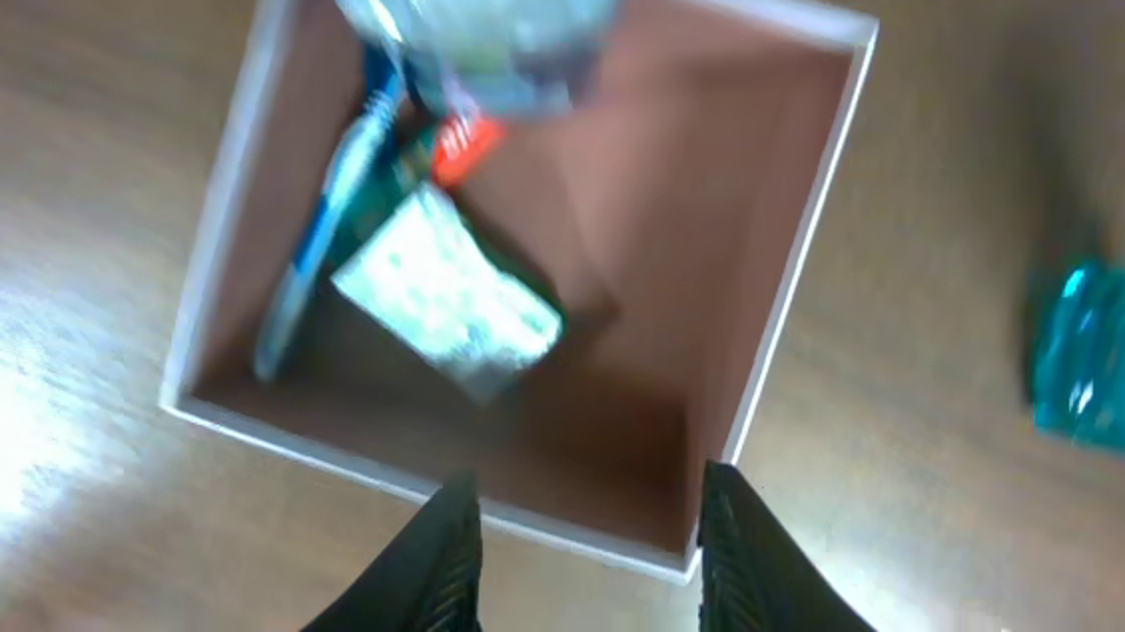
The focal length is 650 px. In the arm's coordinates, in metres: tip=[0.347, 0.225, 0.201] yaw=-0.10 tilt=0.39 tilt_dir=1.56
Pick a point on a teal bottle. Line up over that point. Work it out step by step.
Teal bottle: at (1122, 321)
Going straight down, the gripper lands at: (583, 327)
Error right in the picture ≈ 0.213 m
Error up in the picture ≈ 0.008 m
Picture right, in the arm's axes = (cos(yaw), sin(yaw)) = (cos(-0.10), sin(-0.10)) = (0.995, -0.100)
Picture up, in the arm's axes = (-sin(yaw), cos(yaw)) = (0.100, 0.995)
Move = error right × picture right + error up × picture up = 0.213 × (0.995, -0.100) + 0.008 × (0.100, 0.995) = (0.213, -0.013) m
Goal = tip + move = (0.347, 0.225) + (0.213, -0.013) = (0.560, 0.212) m
Length of the move = √(0.213² + (-0.013)²) = 0.213 m
Lined up before the move (within 0.02 m)? 0.213 ≥ 0.02, so no
